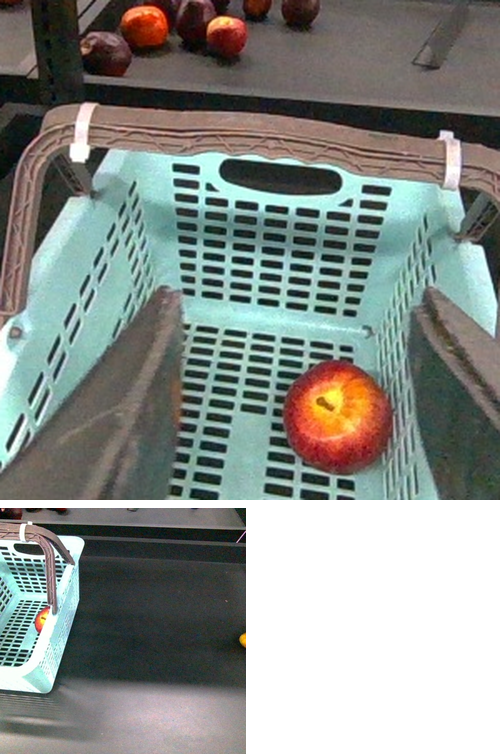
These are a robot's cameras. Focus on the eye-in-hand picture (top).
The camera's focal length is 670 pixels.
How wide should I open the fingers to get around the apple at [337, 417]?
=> Around 3.2 inches
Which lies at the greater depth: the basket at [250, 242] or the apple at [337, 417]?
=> The basket
